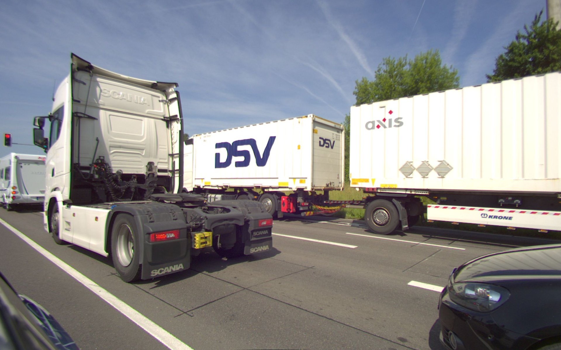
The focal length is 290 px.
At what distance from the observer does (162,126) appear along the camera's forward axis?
25.5ft

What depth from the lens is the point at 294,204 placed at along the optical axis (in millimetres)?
11168

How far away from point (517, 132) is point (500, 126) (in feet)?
1.13

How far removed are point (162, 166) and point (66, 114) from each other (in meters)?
2.34

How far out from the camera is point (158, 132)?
768cm

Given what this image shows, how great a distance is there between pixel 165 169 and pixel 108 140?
5.04 feet

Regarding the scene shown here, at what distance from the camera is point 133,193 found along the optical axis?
795 centimetres

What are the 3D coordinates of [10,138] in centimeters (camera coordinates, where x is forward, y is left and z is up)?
(2915, 2657, 350)

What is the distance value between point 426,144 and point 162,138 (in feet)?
23.6

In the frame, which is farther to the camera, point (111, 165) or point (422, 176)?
point (422, 176)

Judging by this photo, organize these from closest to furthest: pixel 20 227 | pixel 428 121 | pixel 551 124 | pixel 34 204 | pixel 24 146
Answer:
pixel 551 124, pixel 428 121, pixel 20 227, pixel 34 204, pixel 24 146

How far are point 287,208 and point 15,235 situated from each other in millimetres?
8138

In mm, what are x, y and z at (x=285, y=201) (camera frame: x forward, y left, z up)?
(11297, -362, -1054)

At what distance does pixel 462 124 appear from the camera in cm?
751

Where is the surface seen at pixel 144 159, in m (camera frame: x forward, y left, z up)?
(7.34, 3.31, 0.35)

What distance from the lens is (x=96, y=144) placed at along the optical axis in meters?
6.47

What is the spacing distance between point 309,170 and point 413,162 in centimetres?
347

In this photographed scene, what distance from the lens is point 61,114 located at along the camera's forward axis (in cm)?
646

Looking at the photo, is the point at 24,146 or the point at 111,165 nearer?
the point at 111,165

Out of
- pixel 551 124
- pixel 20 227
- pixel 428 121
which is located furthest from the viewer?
pixel 20 227

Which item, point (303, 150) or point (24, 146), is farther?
point (24, 146)

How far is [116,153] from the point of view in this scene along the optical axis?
685 cm

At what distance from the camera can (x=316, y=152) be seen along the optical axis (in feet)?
33.9
